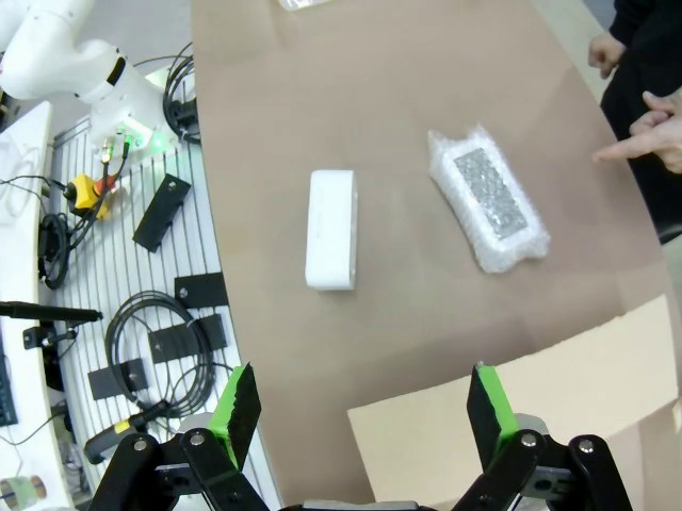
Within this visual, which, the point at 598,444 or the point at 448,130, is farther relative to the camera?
the point at 448,130

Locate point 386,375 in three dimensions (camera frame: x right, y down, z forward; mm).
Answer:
(53, 131, 447)

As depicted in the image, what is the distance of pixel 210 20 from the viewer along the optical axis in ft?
1.960

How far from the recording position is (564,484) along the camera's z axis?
7.9 centimetres

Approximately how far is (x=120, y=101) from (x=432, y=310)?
2.185 feet

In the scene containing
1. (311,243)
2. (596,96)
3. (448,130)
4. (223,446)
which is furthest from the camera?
(596,96)

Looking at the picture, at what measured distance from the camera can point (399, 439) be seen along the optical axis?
31.7 cm

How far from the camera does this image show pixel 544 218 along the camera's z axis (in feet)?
1.464

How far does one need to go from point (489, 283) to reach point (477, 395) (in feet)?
1.153

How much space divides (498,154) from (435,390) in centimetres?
28.1

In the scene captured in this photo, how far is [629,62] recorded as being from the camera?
46.0 cm

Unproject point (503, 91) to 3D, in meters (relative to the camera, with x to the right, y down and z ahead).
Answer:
(0.233, -0.252, 0.483)

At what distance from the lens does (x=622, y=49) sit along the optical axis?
19.38 inches

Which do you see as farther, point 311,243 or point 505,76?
point 505,76

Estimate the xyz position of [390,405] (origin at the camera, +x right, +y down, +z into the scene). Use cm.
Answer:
(4.2, 12.1, 31.8)

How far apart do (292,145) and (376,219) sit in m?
0.162

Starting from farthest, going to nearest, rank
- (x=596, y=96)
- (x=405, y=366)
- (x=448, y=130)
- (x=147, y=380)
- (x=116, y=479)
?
1. (x=596, y=96)
2. (x=147, y=380)
3. (x=448, y=130)
4. (x=405, y=366)
5. (x=116, y=479)

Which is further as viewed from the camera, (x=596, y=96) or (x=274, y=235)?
(x=596, y=96)

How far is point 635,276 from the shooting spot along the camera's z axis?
41.2cm

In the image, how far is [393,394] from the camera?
0.442 metres

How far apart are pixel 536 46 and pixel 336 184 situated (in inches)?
16.22

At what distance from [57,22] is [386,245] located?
0.608m

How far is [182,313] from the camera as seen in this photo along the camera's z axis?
2.058 ft
